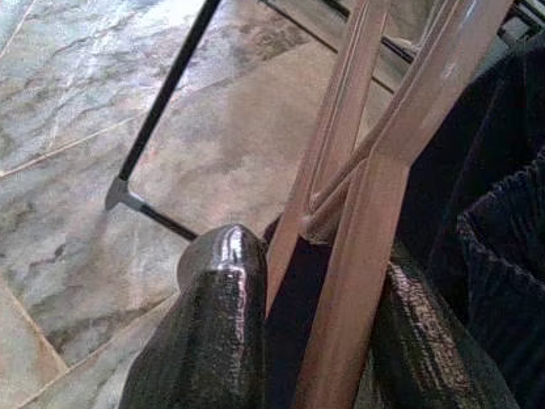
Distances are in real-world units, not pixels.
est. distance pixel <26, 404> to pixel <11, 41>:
24.2 inches.
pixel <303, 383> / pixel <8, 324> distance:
30.4 inches.
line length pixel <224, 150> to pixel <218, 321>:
38.1 inches.
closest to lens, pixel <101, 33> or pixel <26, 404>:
Pixel <26, 404>.
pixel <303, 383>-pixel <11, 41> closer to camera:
Pixel <303, 383>.
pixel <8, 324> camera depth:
28.8 inches.
